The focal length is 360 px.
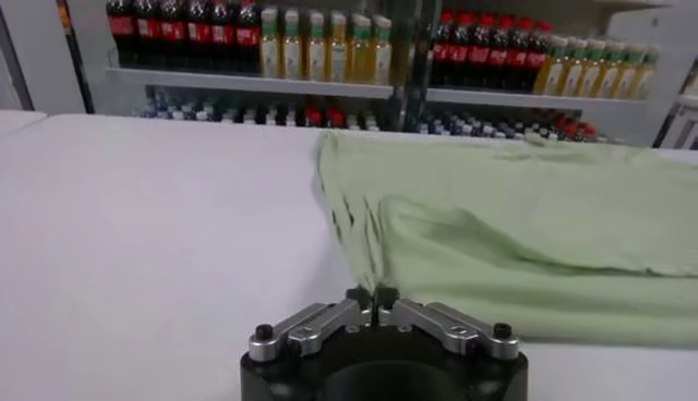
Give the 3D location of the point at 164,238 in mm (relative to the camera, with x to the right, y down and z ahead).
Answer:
(-144, 25, 278)

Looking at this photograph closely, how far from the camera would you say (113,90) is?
3.752 ft

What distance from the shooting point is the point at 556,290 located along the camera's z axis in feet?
0.85

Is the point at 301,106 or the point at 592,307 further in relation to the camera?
the point at 301,106

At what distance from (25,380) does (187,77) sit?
1095 millimetres

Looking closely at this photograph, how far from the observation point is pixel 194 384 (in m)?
0.18

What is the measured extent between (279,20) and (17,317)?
1122 mm

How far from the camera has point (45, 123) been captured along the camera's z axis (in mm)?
443

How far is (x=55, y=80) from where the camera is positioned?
64.43 inches

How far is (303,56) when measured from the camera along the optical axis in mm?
1157

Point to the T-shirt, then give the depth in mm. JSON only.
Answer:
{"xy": [525, 230], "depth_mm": 321}

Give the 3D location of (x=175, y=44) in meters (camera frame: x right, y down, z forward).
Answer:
(-0.528, -0.491, 1.082)

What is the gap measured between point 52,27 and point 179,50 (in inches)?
36.25

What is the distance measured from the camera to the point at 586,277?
27.4 centimetres

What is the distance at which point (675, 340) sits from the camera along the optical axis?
0.778 ft

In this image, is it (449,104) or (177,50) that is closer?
(177,50)

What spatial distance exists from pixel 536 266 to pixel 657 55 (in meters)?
1.52

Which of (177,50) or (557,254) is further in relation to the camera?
(177,50)
